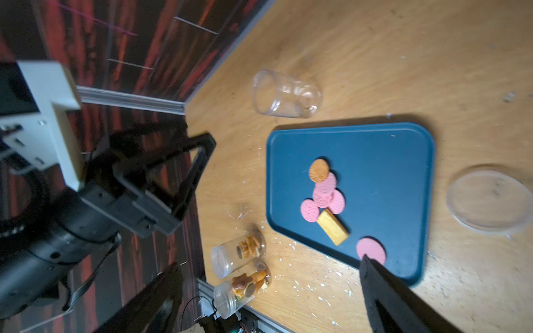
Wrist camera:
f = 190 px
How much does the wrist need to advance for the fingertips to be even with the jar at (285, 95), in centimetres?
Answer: I'd say 24.1 cm.
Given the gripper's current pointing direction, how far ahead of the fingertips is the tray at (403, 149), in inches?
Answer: About 7.1 in, forward only.
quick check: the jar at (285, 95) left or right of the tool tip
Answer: right
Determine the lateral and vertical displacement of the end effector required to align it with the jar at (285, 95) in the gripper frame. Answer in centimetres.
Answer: Go 2.2 cm to the right and 5.0 cm up.
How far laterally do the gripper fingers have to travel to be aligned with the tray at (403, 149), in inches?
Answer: I'd say 7.2 in to the right.
